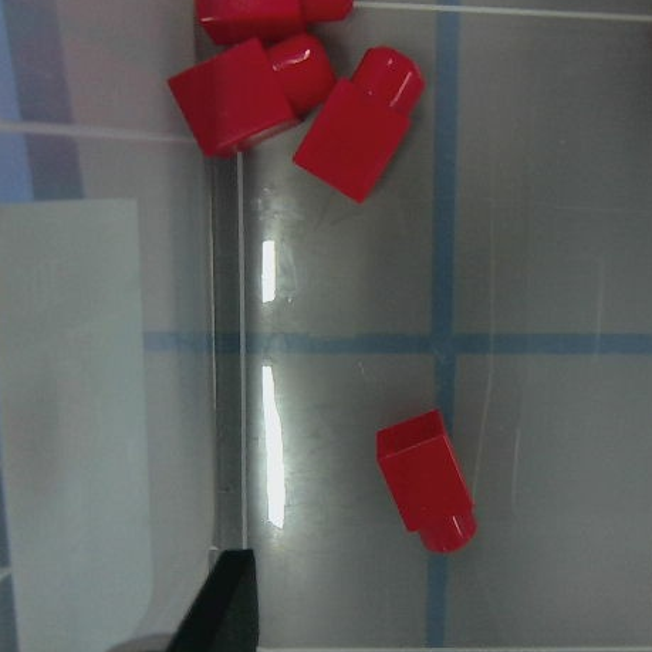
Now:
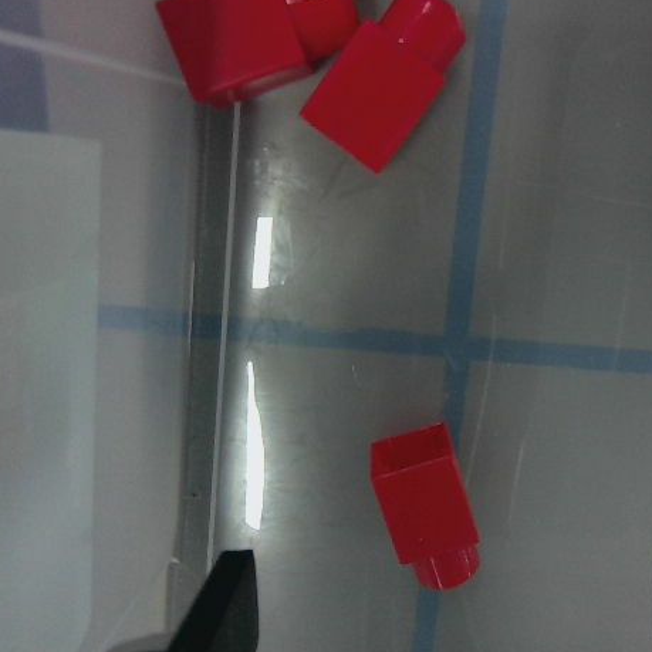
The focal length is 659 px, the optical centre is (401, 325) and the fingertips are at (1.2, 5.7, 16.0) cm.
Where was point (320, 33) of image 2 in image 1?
[303, 91]
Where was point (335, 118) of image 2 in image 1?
[322, 161]
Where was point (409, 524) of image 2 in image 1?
[412, 496]
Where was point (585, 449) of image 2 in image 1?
[566, 423]
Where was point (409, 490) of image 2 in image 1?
[410, 467]
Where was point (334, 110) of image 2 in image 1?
[320, 154]
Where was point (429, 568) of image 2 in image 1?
[433, 534]
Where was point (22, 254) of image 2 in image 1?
[88, 294]
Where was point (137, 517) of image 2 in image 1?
[180, 510]
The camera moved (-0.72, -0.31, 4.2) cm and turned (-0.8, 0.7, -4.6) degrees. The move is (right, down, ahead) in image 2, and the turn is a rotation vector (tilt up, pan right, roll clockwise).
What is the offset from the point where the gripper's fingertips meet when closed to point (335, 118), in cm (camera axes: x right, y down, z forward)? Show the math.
In image 1: (322, 161)
Lens distortion: small
Without the rotation = (322, 161) rotated by (0.8, -0.7, 4.6) degrees = (327, 145)
Shift in y = 145 − 118 = 27 px
Pixels from centre = 145 − 325 = -180 px
Depth = (focal length × move down − pixels from centre × move ahead) ÷ shift = (659 × (-0.31) − (-180) × 4.2) ÷ 27 = (-204.29 − (-756)) ÷ 27 = 551.71 ÷ 27 = 20.4 cm
Right of the camera = (x − centre x) × depth ÷ focal length = (335 − 401) × 20.4 ÷ 659 = -2.0 cm
Down from the camera = (y − centre y) × depth ÷ focal length = (118 − 325) × 20.4 ÷ 659 = -6.4 cm
From the fingertips = (right, down, depth) − fingertips = (-2.0, -6.4, 20.4) − (1.2, 5.7, 16.0) = (-3.2, -12.1, 4.4) cm
Between the fingers? no
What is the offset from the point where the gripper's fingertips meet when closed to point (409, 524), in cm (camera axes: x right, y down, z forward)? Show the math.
In image 1: (412, 496)
Lens distortion: small
Without the rotation = (412, 496) rotated by (0.8, -0.7, 4.6) degrees = (391, 486)
Shift in y = 486 − 524 = -38 px
Pixels from centre = 486 − 325 = 161 px
Depth = (focal length × move down − pixels from centre × move ahead) ÷ shift = (659 × (-0.31) − 161 × 4.2) ÷ (-38) = (-204.29 − 676.2) ÷ (-38) = -880.49 ÷ (-38) = 23.2 cm
Right of the camera = (x − centre x) × depth ÷ focal length = (409 − 401) × 23.2 ÷ 659 = 0.3 cm
Down from the camera = (y − centre y) × depth ÷ focal length = (524 − 325) × 23.2 ÷ 659 = 7.0 cm
From the fingertips = (right, down, depth) − fingertips = (0.3, 7.0, 23.2) − (1.2, 5.7, 16.0) = (-0.9, 1.3, 7.2) cm
Between the fingers? no
